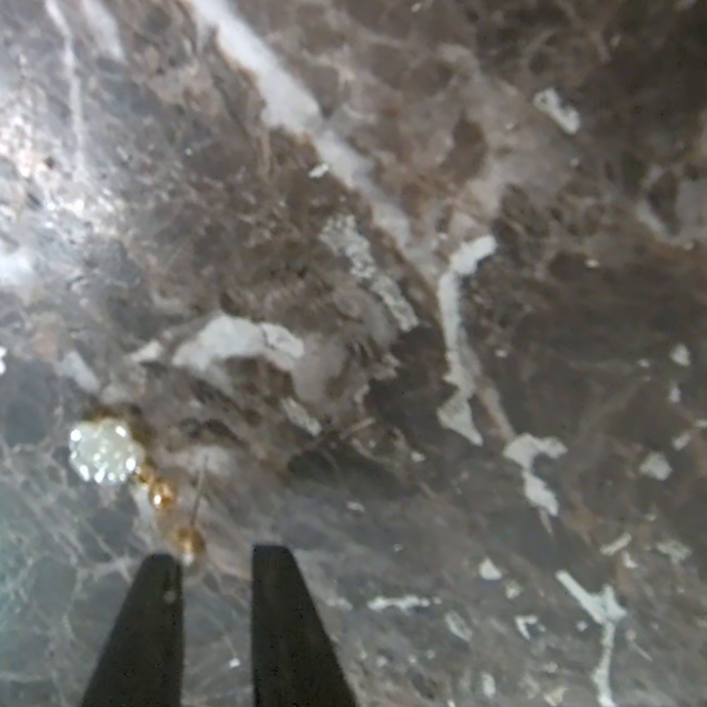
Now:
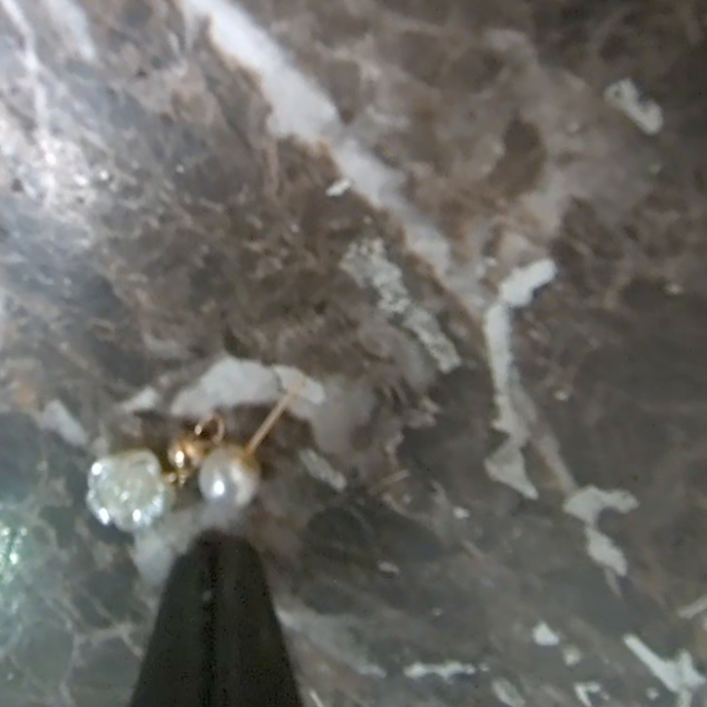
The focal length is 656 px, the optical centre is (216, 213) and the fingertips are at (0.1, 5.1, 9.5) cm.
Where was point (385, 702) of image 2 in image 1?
[351, 634]
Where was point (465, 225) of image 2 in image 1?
[422, 205]
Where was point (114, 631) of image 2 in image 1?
[114, 565]
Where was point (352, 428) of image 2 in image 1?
[326, 379]
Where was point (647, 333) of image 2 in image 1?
[570, 301]
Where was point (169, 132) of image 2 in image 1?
[180, 120]
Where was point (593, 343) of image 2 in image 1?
[527, 308]
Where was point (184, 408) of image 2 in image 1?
[184, 360]
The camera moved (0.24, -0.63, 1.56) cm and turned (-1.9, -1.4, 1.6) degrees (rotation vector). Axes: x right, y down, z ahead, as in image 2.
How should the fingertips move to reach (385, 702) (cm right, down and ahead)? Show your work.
In image 1: (351, 634)
Lens distortion: small
With the camera's turn undone = (351, 634) rotated by (1.9, 1.4, -1.6) degrees = (376, 602)
Disparity in y = 602 - 702 = -100 px
Pixels from centre = 602 - 213 = 389 px
Depth = (focal length · move down - pixels from centre · move ahead) / disparity = (656 · (-0.63) - 389 · 1.56) / (-100) = (-413.28 - 606.84) / (-100) = -1020.12 / (-100) = 10.2 cm
Right of the camera ≈ 2.6 cm
Down from the camera ≈ 7.1 cm
Offset = (right, down, depth) - fingertips = (2.6, 7.1, 10.2) - (0.1, 5.1, 9.5) = (2.5, 2.0, 0.7) cm
Would closing now pinch that exact spot? no
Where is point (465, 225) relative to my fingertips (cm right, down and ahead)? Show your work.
In image 1: (422, 205)
Lens distortion: small
With the camera's turn undone = (422, 205) rotated by (1.9, 1.4, -1.6) degrees = (439, 177)
Disparity in y = 177 - 225 = -48 px
Pixels from centre = 177 - 213 = -36 px
Depth = (focal length · move down - pixels from centre · move ahead) / disparity = (656 · (-0.63) - (-36) · 1.56) / (-48) = (-413.28 - (-56.16)) / (-48) = -357.12 / (-48) = 7.4 cm
Right of the camera = (x - centre x) · depth / focal length = (465 - 216) · 7.4 / 656 = 2.8 cm
Down from the camera = (y - centre y) · depth / focal length = (225 - 213) · 7.4 / 656 = 0.1 cm
Offset = (right, down, depth) - fingertips = (2.8, 0.1, 7.4) - (0.1, 5.1, 9.5) = (2.7, -5.0, -2.1) cm
Would closing now pinch that exact spot? no
